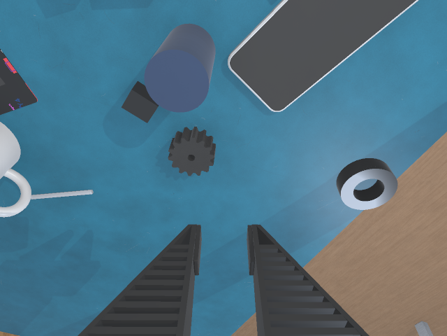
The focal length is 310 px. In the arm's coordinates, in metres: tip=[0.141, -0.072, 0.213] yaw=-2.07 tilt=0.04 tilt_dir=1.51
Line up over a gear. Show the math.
Gear: pixel (192, 151)
Where the gripper would land: (231, 69)
Gap right in the image ~ -0.038 m
Gap up in the image ~ -0.077 m
Image right, in the arm's axes = (cos(yaw), sin(yaw)) = (cos(-2.07), sin(-2.07)) = (-0.479, -0.878)
Image up, in the arm's axes = (-sin(yaw), cos(yaw)) = (0.878, -0.479)
Move = gap right * image right + gap up * image up = -0.038 * (-0.479, -0.878) + (-0.077) * (0.878, -0.479) = (-0.049, 0.070) m
Goal = tip + move = (0.141, -0.072) + (-0.049, 0.070) = (0.092, -0.002) m
Length of the move = sqrt((-0.049)**2 + 0.070**2) = 0.085 m
Lined up already (within 0.02 m)? 0.085 >= 0.02, so no
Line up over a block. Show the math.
Block: pixel (141, 103)
Where the gripper would land: (231, 69)
Gap right in the image ~ -0.082 m
Gap up in the image ~ -0.028 m
Image right, in the arm's axes = (cos(yaw), sin(yaw)) = (cos(-2.07), sin(-2.07)) = (-0.479, -0.878)
Image up, in the arm's axes = (-sin(yaw), cos(yaw)) = (0.878, -0.479)
Move = gap right * image right + gap up * image up = -0.082 * (-0.479, -0.878) + (-0.028) * (0.878, -0.479) = (0.015, 0.085) m
Goal = tip + move = (0.141, -0.072) + (0.015, 0.085) = (0.156, 0.013) m
Length of the move = sqrt(0.015**2 + 0.085**2) = 0.086 m
Lined up already (within 0.02 m)? 0.086 >= 0.02, so no
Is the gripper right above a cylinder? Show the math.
Cylinder: pixel (182, 69)
Where the gripper would land: (231, 69)
Gap right in the image ~ -0.032 m
Gap up in the image ~ 0.023 m
Image right, in the arm's axes = (cos(yaw), sin(yaw)) = (cos(-2.07), sin(-2.07)) = (-0.479, -0.878)
Image up, in the arm's axes = (-sin(yaw), cos(yaw)) = (0.878, -0.479)
Move = gap right * image right + gap up * image up = -0.032 * (-0.479, -0.878) + 0.023 * (0.878, -0.479) = (0.036, 0.017) m
Goal = tip + move = (0.141, -0.072) + (0.036, 0.017) = (0.177, -0.055) m
Length of the move = sqrt(0.036**2 + 0.017**2) = 0.040 m
Lined up (within 0.02 m)? 0.040 >= 0.02, so no
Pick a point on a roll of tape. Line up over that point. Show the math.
Roll of tape: pixel (371, 193)
Where the gripper would land: (231, 69)
Gap right in the image ~ 0.160 m
Gap up in the image ~ -0.138 m
Image right, in the arm's axes = (cos(yaw), sin(yaw)) = (cos(-2.07), sin(-2.07)) = (-0.479, -0.878)
Image up, in the arm's axes = (-sin(yaw), cos(yaw)) = (0.878, -0.479)
Move = gap right * image right + gap up * image up = 0.160 * (-0.479, -0.878) + (-0.138) * (0.878, -0.479) = (-0.198, -0.074) m
Goal = tip + move = (0.141, -0.072) + (-0.198, -0.074) = (-0.057, -0.146) m
Length of the move = sqrt((-0.198)**2 + (-0.074)**2) = 0.211 m
Lined up already (within 0.02 m)? 0.211 >= 0.02, so no
